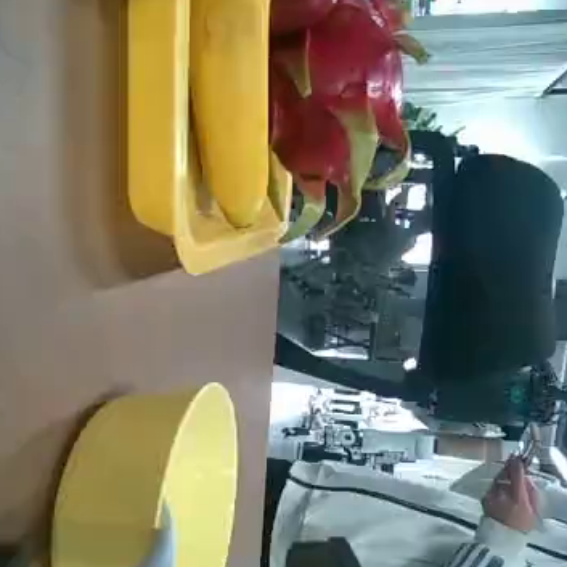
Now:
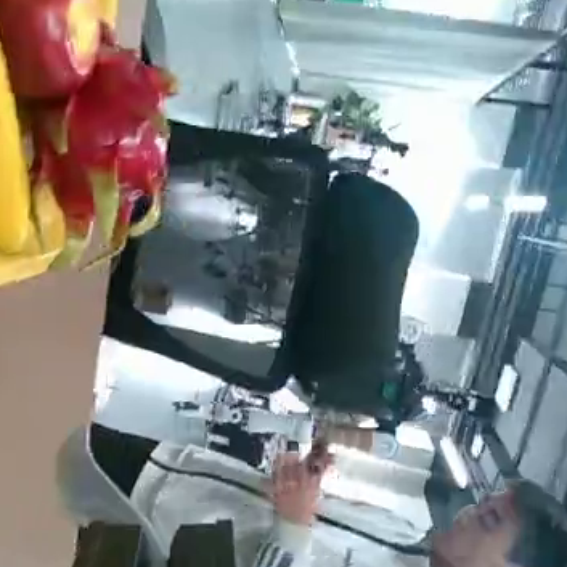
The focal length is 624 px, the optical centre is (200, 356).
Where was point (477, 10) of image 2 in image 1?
[531, 2]
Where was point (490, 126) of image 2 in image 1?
[557, 117]
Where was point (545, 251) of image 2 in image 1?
out of view
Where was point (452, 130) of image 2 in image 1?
[518, 128]
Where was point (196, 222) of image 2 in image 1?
hidden
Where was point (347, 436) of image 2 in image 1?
[471, 449]
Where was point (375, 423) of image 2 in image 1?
[501, 431]
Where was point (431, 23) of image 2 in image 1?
[483, 23]
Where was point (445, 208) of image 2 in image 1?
hidden
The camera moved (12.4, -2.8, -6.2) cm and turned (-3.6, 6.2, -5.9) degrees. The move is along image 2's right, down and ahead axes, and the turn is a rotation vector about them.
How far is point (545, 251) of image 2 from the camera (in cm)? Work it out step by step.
Match in image 1: out of view, so can't triangulate
Depth ≈ 593.9 cm
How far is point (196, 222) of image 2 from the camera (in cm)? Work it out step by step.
Match in image 1: hidden, so can't triangulate
Depth ≈ 121.8 cm
